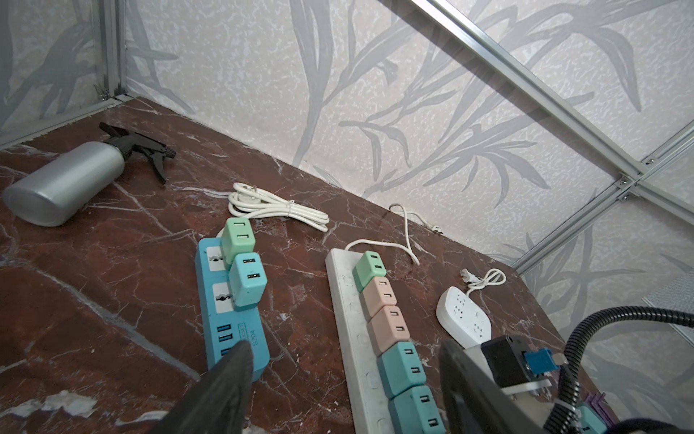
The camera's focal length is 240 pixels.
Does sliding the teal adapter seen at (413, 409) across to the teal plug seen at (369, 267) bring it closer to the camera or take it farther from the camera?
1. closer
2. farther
2
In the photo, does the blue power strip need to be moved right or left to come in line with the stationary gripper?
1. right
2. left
1
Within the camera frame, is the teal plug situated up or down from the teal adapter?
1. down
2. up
2
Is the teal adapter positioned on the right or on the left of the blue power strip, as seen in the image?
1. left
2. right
2
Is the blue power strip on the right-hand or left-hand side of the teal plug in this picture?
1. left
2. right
1
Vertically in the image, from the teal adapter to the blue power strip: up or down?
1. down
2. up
2
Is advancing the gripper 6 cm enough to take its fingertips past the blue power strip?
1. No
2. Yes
1
